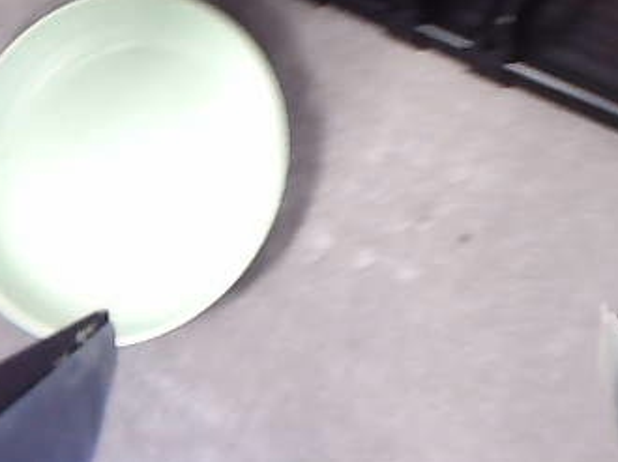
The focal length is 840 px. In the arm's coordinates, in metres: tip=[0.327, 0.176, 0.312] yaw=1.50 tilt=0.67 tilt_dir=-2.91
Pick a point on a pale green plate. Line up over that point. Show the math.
Pale green plate: pixel (120, 163)
Where the gripper would land: (509, 380)
Error right in the image ≈ -0.216 m
Error up in the image ≈ 0.119 m
Image right, in the arm's axes = (cos(yaw), sin(yaw)) = (cos(1.50), sin(1.50)) = (0.071, 0.997)
Image up, in the arm's axes = (-sin(yaw), cos(yaw)) = (-0.997, 0.071)
Move = error right × image right + error up × image up = -0.216 × (0.071, 0.997) + 0.119 × (-0.997, 0.071) = (-0.134, -0.207) m
New position = tip + move = (0.327, 0.176) + (-0.134, -0.207) = (0.193, -0.031) m
Distance to move = √((-0.134)² + (-0.207)²) = 0.247 m
Already lined up (within 0.02 m)? 0.247 ≥ 0.02, so no
